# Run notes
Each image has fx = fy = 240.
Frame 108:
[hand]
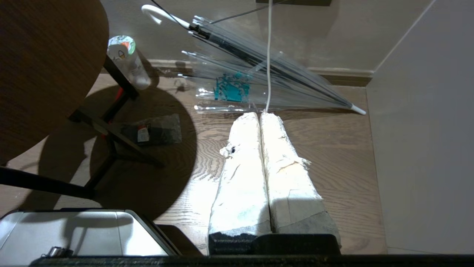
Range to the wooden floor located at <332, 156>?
about 0.773 m
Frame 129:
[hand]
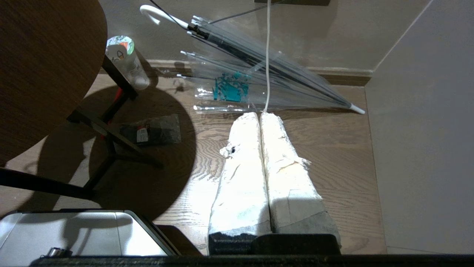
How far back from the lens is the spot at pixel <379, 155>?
about 0.731 m
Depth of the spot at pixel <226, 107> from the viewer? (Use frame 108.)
about 0.743 m
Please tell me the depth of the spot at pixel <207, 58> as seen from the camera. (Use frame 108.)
about 0.652 m
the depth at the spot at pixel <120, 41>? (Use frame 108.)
about 0.705 m
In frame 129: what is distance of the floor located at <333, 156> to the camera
about 0.773 m
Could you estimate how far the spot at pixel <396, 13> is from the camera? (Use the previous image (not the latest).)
about 0.570 m
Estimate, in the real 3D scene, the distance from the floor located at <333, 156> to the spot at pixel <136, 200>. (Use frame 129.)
about 0.633 m
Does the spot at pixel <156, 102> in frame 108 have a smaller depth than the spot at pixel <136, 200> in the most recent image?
no
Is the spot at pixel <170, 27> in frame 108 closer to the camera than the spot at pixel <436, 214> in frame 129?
no
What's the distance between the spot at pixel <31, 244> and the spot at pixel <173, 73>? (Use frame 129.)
about 0.612 m
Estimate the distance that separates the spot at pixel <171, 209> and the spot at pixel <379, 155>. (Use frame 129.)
about 0.657 m
